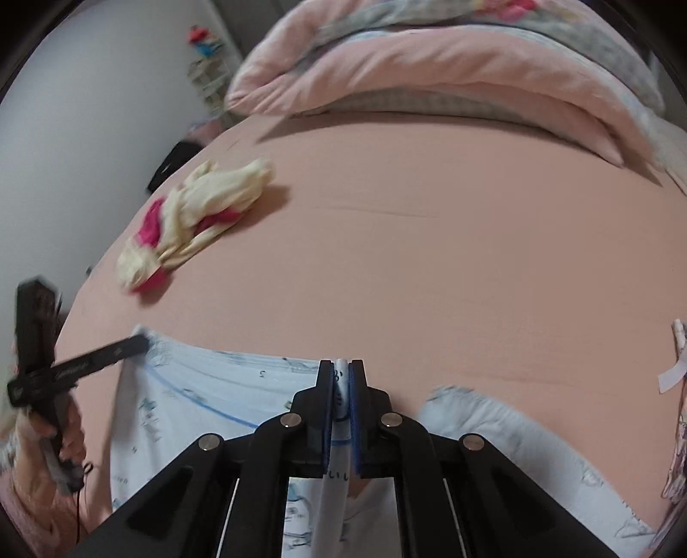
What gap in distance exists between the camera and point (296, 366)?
16.3 cm

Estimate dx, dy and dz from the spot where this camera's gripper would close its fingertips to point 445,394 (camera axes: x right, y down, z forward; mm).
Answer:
(56, 20, 2)

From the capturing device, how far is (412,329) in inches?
6.78

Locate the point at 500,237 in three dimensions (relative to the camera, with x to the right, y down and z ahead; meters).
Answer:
(0.135, -0.048, 0.193)

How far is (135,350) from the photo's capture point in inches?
8.08

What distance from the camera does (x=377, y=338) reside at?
17.6cm

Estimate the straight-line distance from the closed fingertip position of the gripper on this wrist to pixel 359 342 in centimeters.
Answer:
5.0

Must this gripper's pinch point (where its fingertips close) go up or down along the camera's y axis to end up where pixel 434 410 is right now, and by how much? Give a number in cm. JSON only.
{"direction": "down", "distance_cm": 2.5}

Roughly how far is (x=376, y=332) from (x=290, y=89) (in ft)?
1.79

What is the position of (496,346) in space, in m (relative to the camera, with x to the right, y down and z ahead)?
(0.098, 0.034, 0.146)

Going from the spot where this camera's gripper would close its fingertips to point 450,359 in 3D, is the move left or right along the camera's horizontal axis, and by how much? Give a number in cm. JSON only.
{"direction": "right", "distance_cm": 6.6}

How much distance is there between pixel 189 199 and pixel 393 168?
0.918 ft

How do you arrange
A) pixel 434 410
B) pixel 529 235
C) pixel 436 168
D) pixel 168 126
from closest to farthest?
pixel 434 410 < pixel 529 235 < pixel 436 168 < pixel 168 126

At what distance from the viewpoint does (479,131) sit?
0.32m

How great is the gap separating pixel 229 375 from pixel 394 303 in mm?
132

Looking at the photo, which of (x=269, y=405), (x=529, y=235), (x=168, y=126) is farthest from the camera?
(x=168, y=126)

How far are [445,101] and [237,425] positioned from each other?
0.55 meters

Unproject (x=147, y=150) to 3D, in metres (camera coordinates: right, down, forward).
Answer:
(-1.430, -1.046, 1.326)

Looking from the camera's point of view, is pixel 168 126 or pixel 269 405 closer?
pixel 269 405

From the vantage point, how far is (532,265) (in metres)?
0.17

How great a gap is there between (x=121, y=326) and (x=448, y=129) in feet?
1.96

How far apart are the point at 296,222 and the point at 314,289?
10.6 centimetres

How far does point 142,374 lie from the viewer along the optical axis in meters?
0.20

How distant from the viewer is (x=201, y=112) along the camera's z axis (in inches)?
61.73

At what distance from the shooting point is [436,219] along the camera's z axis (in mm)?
226

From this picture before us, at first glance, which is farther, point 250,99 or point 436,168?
point 250,99

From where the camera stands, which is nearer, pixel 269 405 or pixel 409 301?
pixel 269 405
